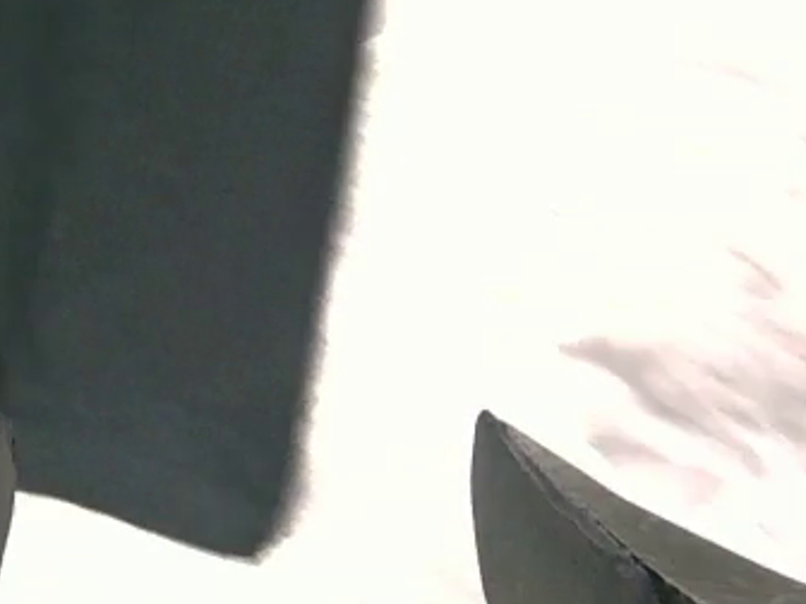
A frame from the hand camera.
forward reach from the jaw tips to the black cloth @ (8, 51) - 16.4 cm
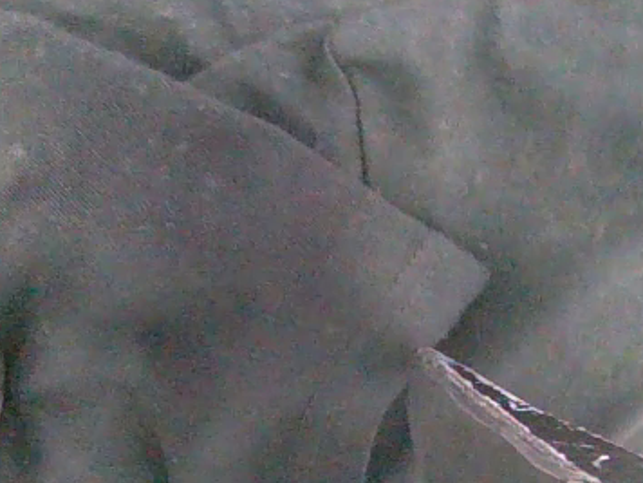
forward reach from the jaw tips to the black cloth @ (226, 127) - 2.7 cm
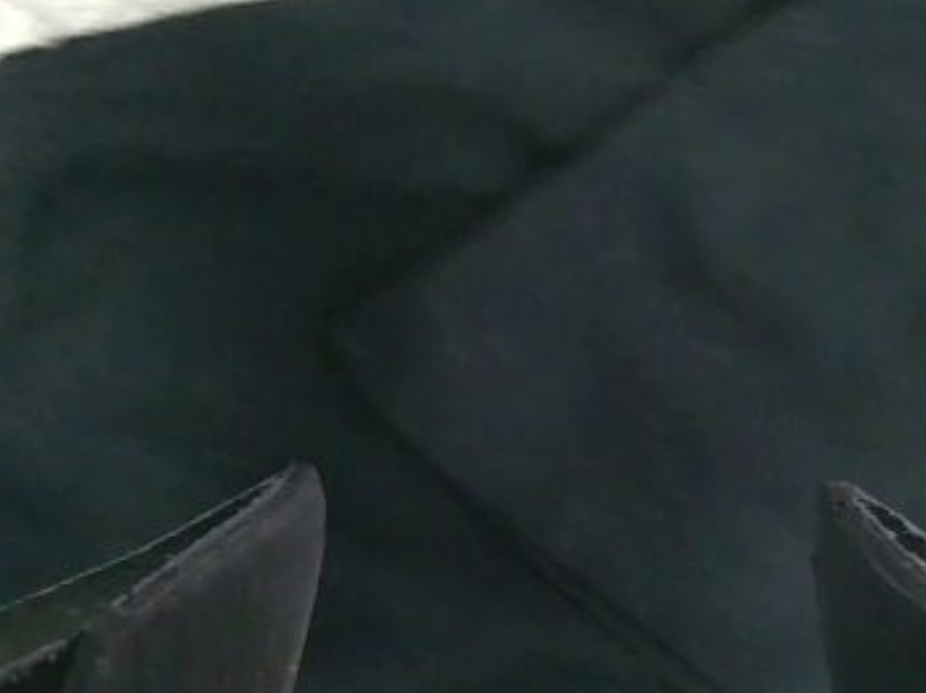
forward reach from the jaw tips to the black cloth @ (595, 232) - 6.0 cm
